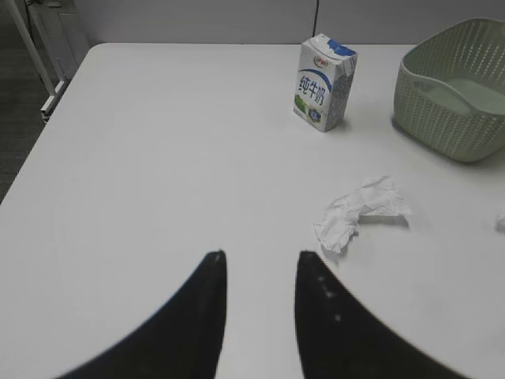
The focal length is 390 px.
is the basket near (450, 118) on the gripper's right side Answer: Yes
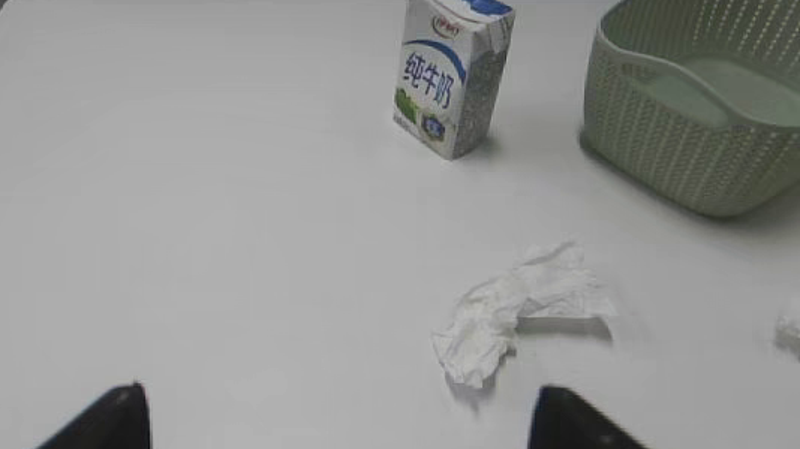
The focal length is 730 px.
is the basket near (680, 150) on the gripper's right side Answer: Yes
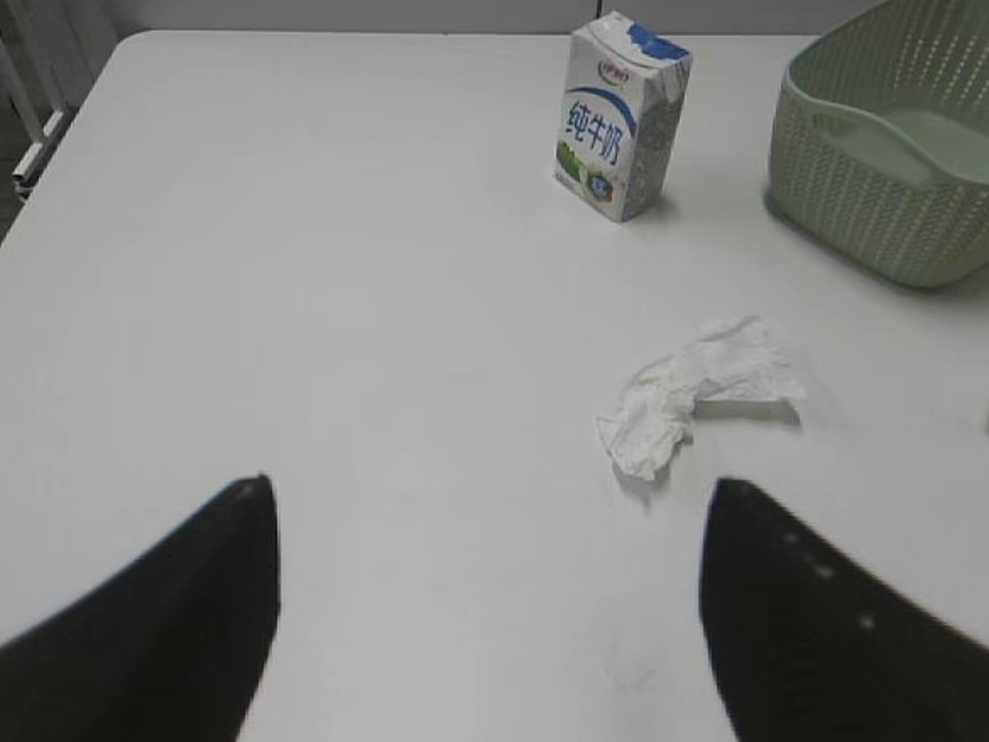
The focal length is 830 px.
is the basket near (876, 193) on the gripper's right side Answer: Yes
